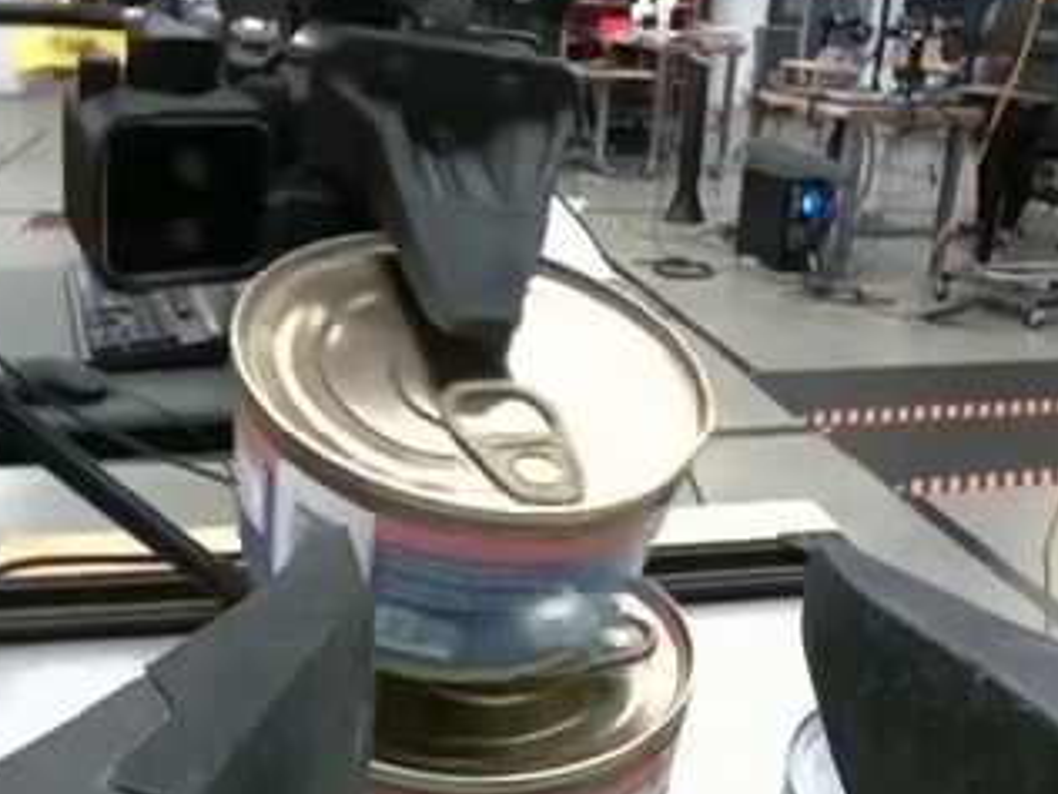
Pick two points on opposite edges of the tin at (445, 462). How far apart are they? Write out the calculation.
Real size ≈ 7.0 cm
Edges: (236, 430), (669, 498)
Size in pixels = sqrt((669 - 236)^2 + (498 - 430)^2) = 438 px
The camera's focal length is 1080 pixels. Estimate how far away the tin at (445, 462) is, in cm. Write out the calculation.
Depth = focal length * real size / size in pixels = 1080 * 7.0 / 438 = 17.3 cm
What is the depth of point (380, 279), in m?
0.209
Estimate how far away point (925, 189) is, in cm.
583.1
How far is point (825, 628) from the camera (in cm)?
10.0
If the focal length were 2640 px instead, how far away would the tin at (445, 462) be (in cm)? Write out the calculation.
Depth = focal length * real size / size in pixels = 2640 * 7.0 / 438 = 42.2 cm
